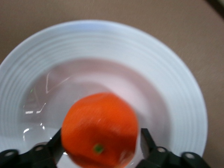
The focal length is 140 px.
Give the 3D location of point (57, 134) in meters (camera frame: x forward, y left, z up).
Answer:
(0.132, 0.054, -0.048)

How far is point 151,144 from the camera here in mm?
118

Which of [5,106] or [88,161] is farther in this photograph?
[5,106]

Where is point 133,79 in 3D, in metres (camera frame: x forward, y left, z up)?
(0.138, -0.020, 0.006)

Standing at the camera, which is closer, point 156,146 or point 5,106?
point 156,146

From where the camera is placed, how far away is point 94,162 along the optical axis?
110 mm

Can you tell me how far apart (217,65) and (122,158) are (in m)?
0.130

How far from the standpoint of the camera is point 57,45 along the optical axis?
129 millimetres

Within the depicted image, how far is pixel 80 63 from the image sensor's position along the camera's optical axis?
0.465 ft

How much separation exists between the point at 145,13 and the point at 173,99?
0.283ft

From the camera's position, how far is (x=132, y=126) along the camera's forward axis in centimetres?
11.5

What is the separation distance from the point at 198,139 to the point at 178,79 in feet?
0.207

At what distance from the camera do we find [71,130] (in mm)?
111

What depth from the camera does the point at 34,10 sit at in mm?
133

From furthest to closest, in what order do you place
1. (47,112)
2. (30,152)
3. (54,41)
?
(47,112), (54,41), (30,152)

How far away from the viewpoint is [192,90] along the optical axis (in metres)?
0.120

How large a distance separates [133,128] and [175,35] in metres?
0.098

